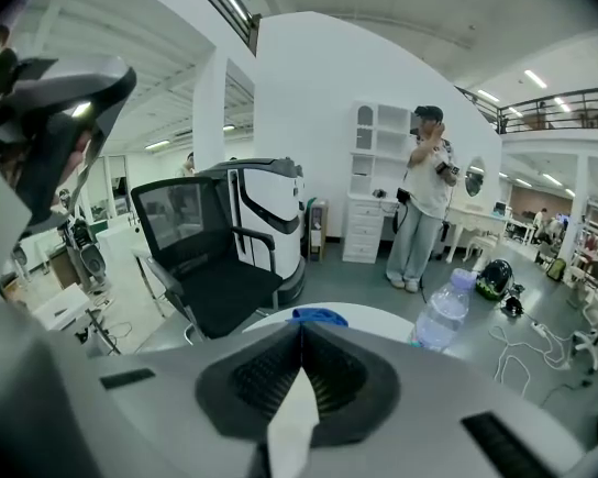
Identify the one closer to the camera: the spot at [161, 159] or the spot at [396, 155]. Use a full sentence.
Weighing the spot at [161, 159] against the spot at [396, 155] for camera distance, the nearer is the spot at [396, 155].
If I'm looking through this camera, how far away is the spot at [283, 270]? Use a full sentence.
In camera coordinates, the spot at [283, 270] has a depth of 1145mm.
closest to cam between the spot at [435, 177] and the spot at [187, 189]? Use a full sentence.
Looking at the spot at [435, 177] and the spot at [187, 189], the camera sits closer to the spot at [187, 189].
